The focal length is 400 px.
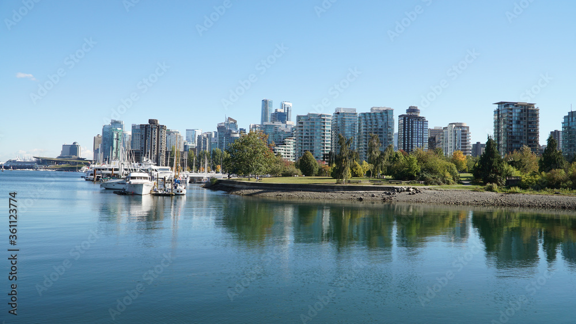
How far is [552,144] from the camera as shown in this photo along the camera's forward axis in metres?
69.8

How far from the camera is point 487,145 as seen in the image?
65750 millimetres

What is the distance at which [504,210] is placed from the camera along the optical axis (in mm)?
50125

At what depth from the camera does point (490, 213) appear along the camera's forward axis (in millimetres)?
46281

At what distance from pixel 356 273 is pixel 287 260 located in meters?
4.19

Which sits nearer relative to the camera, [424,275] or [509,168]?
[424,275]

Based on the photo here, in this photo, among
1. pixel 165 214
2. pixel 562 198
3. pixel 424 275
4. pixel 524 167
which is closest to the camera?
pixel 424 275

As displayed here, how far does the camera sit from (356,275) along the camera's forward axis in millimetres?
19609

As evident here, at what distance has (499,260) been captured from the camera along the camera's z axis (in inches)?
925

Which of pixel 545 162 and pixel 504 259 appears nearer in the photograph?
pixel 504 259

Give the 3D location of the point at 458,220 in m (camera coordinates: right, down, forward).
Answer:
(17.27, 5.96, 40.16)

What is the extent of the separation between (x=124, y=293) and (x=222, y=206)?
36.1m

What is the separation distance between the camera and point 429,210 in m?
49.8

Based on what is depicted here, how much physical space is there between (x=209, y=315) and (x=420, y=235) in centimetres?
2170

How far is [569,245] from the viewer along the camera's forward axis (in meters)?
27.8

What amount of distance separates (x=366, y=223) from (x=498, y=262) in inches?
610

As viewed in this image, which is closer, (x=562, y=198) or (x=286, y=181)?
(x=562, y=198)

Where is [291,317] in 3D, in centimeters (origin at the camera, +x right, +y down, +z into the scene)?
(12, 573, 1452)

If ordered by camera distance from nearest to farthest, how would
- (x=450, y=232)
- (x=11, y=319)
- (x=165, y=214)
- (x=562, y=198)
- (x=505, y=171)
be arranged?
(x=11, y=319), (x=450, y=232), (x=165, y=214), (x=562, y=198), (x=505, y=171)

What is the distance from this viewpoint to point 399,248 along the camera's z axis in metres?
26.3

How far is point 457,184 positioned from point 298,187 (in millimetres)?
29191

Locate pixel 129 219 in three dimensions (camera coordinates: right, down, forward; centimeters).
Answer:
(-1527, 556, 3822)

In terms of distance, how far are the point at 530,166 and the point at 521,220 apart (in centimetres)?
4294
